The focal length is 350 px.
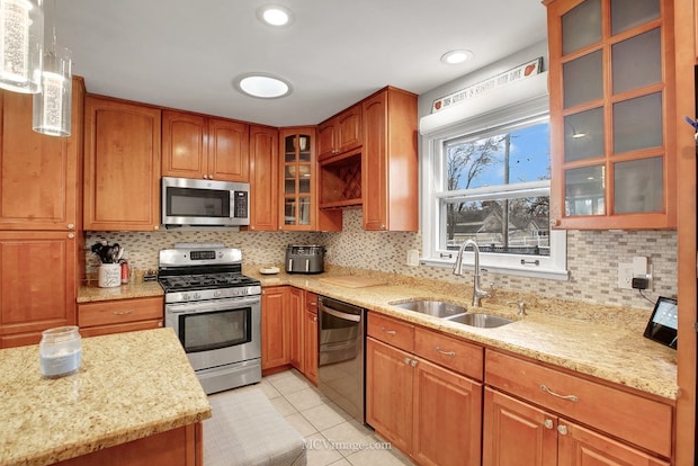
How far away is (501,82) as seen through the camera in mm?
2114

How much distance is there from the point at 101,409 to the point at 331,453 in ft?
5.12

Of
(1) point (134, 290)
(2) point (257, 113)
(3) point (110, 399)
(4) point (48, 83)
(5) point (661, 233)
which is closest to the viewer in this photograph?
(3) point (110, 399)

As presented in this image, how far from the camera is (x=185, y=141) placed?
3.07 meters

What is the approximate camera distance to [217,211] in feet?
10.5

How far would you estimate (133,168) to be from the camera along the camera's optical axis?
111 inches

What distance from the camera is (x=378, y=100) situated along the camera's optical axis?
8.64 ft

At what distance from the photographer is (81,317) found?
2.36 metres

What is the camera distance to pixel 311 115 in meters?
3.18

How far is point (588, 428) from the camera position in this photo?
125 centimetres

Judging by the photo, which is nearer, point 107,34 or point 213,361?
point 107,34

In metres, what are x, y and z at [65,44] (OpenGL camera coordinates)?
(-1.58, 1.06, -1.94)

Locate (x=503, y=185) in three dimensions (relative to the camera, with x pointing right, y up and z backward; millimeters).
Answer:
(999, 310, -2266)

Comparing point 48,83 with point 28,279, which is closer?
point 48,83

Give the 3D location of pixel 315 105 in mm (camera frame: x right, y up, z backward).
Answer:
(-279, 1072, -2923)

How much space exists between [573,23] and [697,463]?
1.71 m

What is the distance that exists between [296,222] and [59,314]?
1973mm

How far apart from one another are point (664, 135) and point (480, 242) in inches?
50.2

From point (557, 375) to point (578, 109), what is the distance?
1.13 meters

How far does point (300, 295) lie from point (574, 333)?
207 cm

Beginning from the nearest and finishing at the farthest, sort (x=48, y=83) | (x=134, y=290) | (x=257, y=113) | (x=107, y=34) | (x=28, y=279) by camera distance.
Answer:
1. (x=48, y=83)
2. (x=107, y=34)
3. (x=28, y=279)
4. (x=134, y=290)
5. (x=257, y=113)

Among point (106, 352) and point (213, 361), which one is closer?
point (106, 352)

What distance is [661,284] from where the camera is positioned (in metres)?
1.54
